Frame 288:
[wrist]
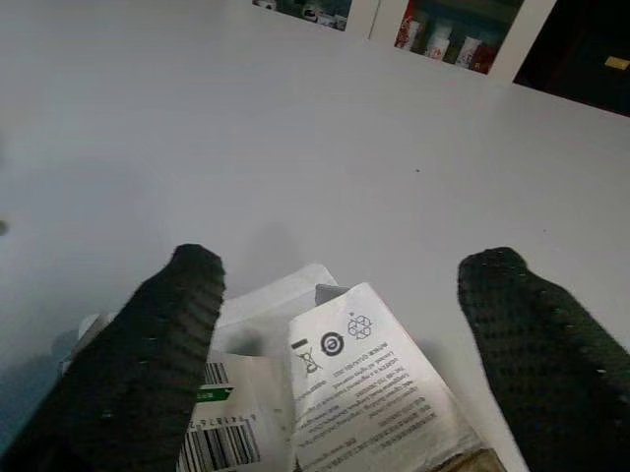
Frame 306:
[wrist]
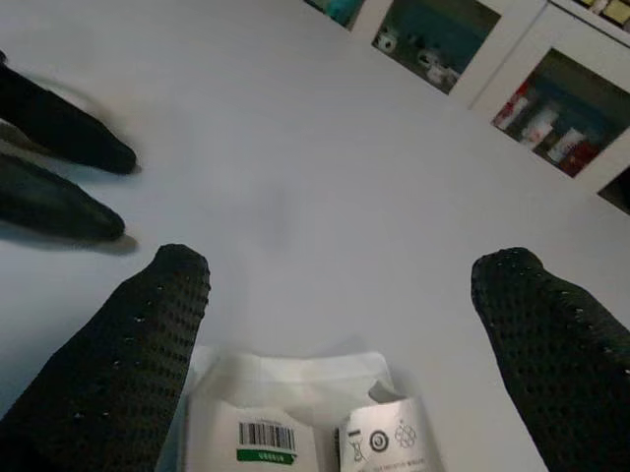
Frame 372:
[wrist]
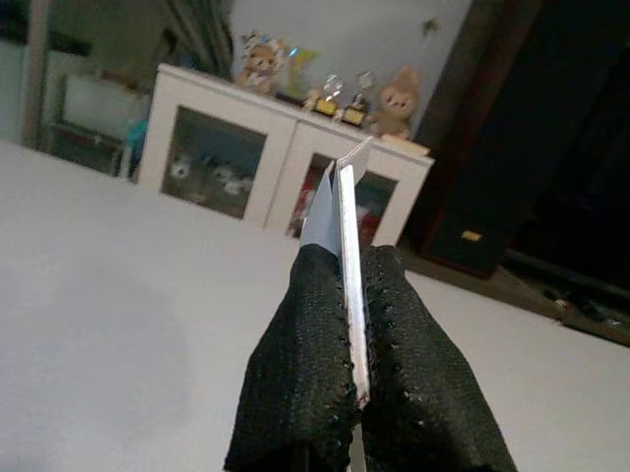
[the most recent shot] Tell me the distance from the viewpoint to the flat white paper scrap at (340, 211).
96 mm
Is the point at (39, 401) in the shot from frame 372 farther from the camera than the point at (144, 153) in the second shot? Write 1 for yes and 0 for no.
1
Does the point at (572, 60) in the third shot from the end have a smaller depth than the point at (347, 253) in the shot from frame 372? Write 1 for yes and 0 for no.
0
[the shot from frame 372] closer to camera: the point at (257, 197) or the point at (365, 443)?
The point at (365, 443)
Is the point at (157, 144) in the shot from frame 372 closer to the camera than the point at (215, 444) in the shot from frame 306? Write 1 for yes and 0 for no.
0
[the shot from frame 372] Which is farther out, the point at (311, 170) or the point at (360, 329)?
The point at (311, 170)
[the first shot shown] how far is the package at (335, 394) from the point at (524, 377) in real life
55 mm
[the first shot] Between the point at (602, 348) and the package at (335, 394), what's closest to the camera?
The point at (602, 348)
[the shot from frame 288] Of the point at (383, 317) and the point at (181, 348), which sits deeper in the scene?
The point at (383, 317)
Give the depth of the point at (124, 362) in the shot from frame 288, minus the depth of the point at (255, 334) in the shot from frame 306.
-115 mm
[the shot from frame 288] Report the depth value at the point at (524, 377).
73 mm
